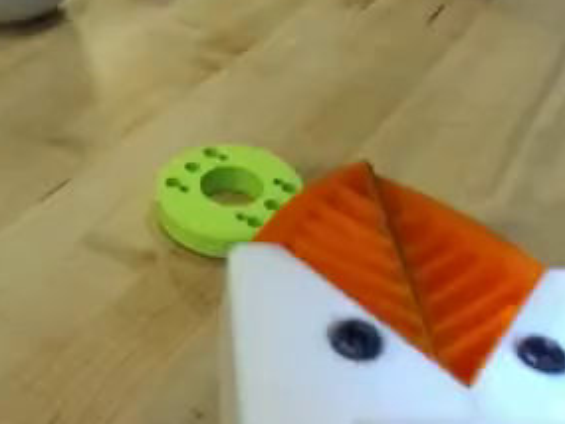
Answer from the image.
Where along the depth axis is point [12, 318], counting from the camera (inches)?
14.3 in
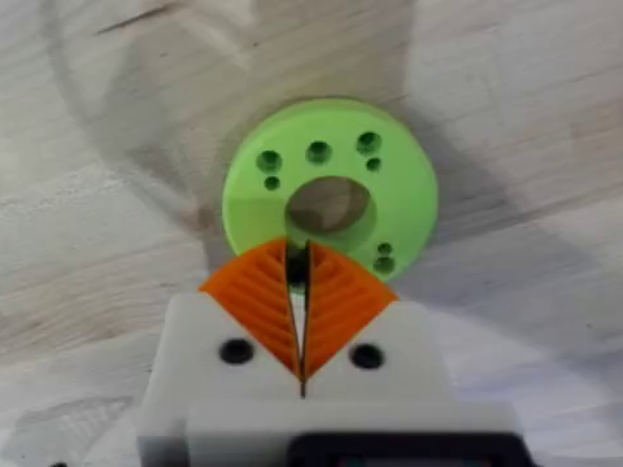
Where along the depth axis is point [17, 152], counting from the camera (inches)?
7.7 in
